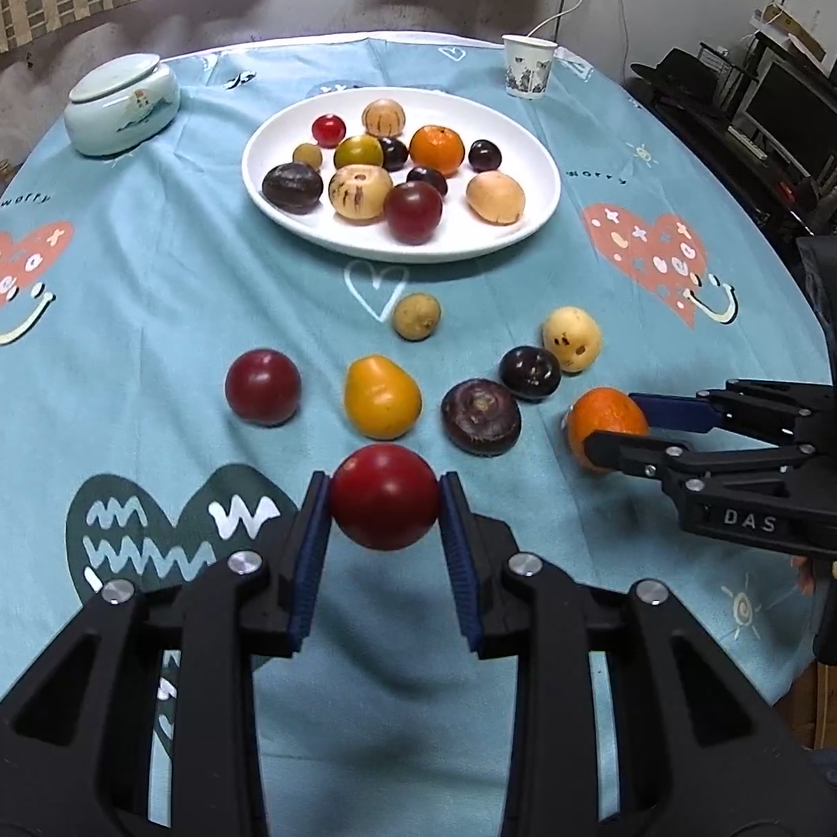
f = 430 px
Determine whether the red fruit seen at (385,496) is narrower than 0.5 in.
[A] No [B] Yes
A
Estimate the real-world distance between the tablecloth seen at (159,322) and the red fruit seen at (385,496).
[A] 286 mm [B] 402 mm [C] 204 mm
C
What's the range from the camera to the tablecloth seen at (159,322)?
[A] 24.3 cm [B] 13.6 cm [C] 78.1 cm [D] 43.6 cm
A
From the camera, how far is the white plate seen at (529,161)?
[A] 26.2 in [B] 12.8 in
B
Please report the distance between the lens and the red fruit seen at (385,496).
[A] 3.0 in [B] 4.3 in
B
